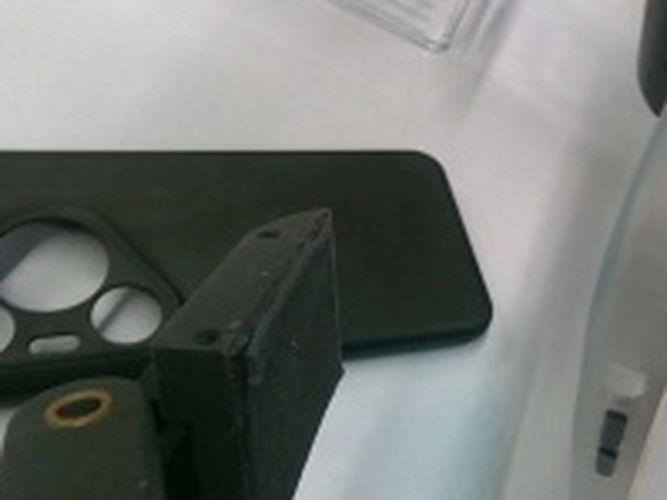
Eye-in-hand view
<question>For this photo, is the black phone case @ x=189, y=236 or the spot at pixel x=574, y=142 closer to the camera?</question>
<answer>the black phone case @ x=189, y=236</answer>
<question>dist the spot at pixel x=266, y=72 to the black phone case @ x=189, y=236?</question>
<answer>about 88 millimetres</answer>
<question>Using depth, how far is the spot at pixel x=5, y=380 from the spot at pixel x=169, y=461?</question>
<answer>about 143 millimetres</answer>
<question>Give me the range from the camera to the spot at pixel x=5, y=380.</question>
<answer>about 199 millimetres</answer>
<question>Is the spot at pixel x=75, y=223 set back farther from the camera than the spot at pixel x=169, y=461?</question>
<answer>yes</answer>
